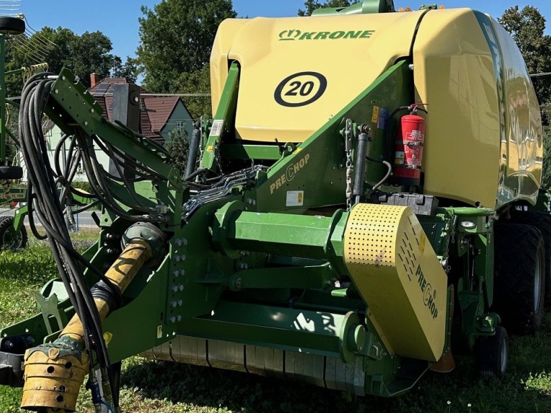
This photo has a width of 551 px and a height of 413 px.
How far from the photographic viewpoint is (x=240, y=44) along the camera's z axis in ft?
20.3

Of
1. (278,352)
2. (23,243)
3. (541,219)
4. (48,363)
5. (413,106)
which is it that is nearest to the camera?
(48,363)

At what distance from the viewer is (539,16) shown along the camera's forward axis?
4711 centimetres

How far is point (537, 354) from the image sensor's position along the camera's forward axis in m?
6.21

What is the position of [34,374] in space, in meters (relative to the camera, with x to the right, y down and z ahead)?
(-0.99, 0.69, 3.12)

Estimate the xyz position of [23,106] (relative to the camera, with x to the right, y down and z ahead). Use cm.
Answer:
(-106, -43, 318)

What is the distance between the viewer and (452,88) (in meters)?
5.46

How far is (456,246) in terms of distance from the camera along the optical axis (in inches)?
203

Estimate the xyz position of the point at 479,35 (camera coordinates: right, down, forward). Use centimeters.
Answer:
(169, -142, 580)

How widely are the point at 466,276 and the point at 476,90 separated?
1.53 meters

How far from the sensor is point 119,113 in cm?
499

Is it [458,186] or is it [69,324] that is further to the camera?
[458,186]

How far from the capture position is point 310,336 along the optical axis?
400 centimetres

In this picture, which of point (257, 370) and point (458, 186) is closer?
point (257, 370)

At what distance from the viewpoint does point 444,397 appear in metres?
4.97

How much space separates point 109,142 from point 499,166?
3639 mm

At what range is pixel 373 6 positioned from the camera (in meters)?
6.29

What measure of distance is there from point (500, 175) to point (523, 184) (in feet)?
5.89

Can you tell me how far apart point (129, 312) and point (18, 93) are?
7.38 metres

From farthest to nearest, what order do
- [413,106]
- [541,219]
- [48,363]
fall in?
[541,219]
[413,106]
[48,363]

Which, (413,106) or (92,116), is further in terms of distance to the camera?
(413,106)

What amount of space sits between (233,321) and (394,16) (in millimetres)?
2984

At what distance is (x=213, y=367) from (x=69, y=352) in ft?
5.95
